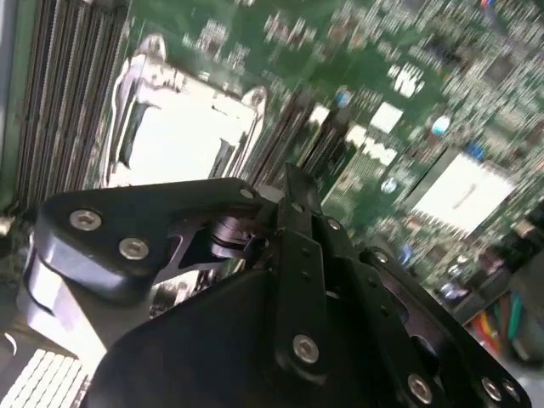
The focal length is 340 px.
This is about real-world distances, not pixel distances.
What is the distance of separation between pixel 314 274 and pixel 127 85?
140mm

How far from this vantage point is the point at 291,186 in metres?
0.14

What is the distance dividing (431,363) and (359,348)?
1.31 inches

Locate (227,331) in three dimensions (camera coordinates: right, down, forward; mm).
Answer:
(-9, 27, 69)

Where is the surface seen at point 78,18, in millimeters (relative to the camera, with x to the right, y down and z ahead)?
(-89, -85, 155)

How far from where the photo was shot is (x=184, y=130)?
178mm

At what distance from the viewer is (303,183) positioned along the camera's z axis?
0.506ft

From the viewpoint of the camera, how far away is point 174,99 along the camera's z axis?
6.73 inches

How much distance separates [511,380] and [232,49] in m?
0.17

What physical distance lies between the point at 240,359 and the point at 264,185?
86 millimetres

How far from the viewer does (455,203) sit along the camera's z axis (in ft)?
0.64

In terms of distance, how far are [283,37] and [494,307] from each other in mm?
213

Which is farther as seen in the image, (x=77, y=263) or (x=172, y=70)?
(x=172, y=70)

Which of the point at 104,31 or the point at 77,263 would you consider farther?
the point at 104,31

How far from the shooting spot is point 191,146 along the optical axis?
0.18 metres

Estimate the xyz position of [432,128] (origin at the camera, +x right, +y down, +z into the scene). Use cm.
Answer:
(8.8, -4.0, 18.3)

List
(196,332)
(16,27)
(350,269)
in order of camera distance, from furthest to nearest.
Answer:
(16,27), (350,269), (196,332)

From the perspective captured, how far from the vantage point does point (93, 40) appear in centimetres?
16.0

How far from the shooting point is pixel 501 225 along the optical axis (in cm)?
21.5

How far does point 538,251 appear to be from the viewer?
198 millimetres

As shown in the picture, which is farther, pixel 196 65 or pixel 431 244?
pixel 431 244

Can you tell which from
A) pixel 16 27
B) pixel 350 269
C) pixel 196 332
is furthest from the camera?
pixel 16 27
